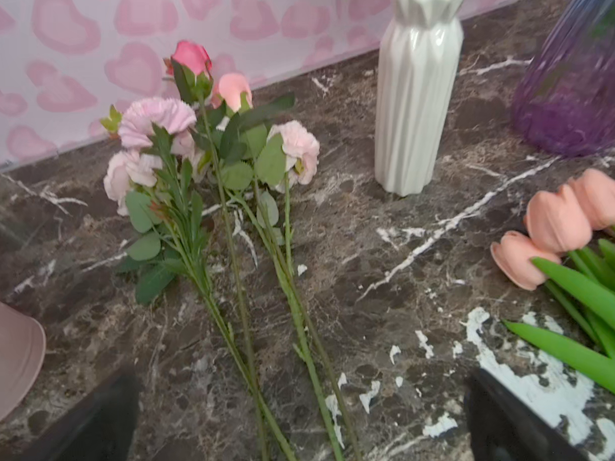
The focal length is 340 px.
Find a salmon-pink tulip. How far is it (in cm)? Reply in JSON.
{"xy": [513, 254], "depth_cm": 26.6}
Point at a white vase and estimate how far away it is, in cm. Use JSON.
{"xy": [422, 40], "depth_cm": 23.6}
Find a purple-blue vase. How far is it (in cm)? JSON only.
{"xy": [587, 86], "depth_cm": 29.9}
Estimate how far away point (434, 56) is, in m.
0.239
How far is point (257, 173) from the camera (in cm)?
34.0
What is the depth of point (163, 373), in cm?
27.8
